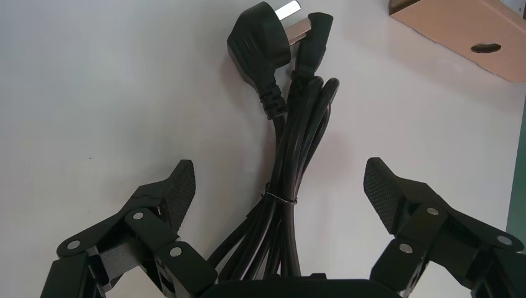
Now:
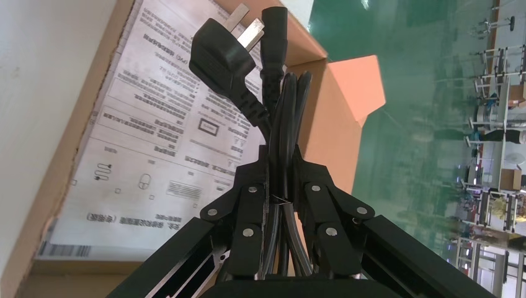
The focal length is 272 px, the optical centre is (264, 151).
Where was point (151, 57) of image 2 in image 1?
out of view
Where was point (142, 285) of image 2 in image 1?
on the gripper
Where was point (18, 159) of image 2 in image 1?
out of view
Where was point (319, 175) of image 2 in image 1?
on the gripper
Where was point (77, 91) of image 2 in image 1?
out of view
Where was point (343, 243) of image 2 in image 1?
on the gripper
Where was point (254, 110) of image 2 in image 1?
moved
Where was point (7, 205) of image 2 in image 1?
out of view
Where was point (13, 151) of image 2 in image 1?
out of view
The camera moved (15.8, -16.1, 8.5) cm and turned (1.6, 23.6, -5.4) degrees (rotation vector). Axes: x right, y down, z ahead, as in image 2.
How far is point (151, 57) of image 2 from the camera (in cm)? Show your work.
Match in image 1: out of view, so can't triangulate
Depth ≈ 19.5 cm
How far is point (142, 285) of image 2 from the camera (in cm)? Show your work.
Match in image 1: it moves with the camera, so can't triangulate
Depth ≈ 6.9 cm
